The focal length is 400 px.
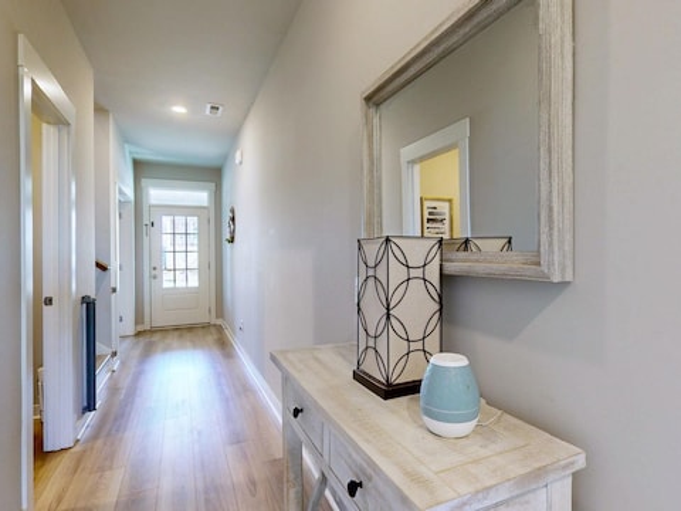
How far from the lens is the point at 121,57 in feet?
10.1

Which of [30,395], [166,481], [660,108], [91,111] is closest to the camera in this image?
[660,108]

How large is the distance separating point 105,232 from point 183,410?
2163mm

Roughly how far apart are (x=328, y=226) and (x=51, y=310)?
175cm

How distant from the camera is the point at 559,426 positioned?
75 centimetres

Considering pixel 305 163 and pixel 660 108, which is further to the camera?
pixel 305 163

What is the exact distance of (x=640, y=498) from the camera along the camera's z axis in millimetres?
615

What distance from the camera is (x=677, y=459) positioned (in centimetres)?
57

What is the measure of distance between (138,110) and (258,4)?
2.38 metres

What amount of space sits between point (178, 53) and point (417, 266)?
2.87 m

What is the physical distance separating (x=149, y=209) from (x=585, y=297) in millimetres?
6747

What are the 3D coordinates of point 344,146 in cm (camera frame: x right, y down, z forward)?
(2, -49, 181)

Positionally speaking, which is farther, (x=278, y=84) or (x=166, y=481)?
(x=278, y=84)

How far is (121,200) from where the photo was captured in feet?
18.5

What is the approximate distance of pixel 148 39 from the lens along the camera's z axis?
2.81 meters

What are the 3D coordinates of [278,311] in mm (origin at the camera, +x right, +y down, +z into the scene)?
(-443, 408, 2927)

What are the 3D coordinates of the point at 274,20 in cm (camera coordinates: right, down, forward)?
(-42, -150, 257)

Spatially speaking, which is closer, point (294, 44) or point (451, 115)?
point (451, 115)

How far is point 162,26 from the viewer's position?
8.69ft

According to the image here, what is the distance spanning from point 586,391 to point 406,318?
41 centimetres

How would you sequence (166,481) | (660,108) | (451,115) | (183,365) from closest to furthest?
(660,108)
(451,115)
(166,481)
(183,365)

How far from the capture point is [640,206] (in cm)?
61

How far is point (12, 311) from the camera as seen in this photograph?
5.33 ft
